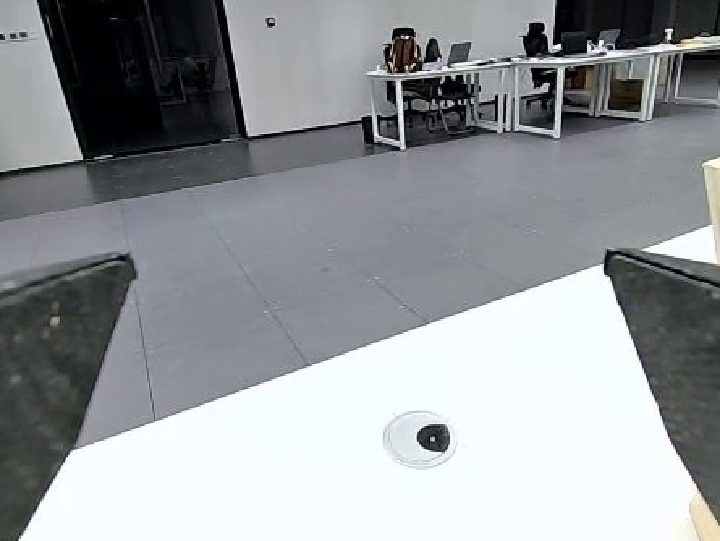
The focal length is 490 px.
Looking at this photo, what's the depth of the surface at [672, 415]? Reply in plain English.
Depth: 7.7 centimeters.
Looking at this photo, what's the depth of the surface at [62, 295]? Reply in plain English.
Depth: 8.2 centimeters.
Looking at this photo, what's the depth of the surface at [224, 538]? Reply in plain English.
Depth: 34.7 centimeters.
